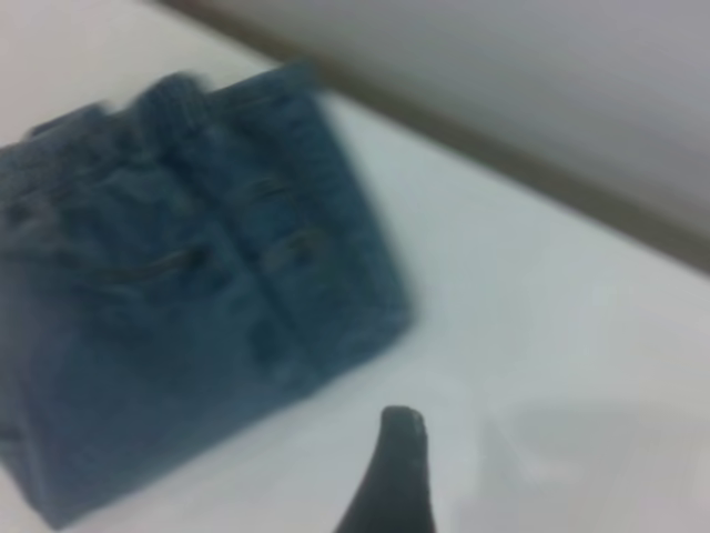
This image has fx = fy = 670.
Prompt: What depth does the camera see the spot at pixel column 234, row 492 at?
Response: 465 mm

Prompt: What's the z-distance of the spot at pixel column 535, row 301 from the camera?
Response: 467 mm

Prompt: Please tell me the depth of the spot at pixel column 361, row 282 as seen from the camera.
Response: 480 mm

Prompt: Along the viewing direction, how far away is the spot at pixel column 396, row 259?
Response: 488 mm

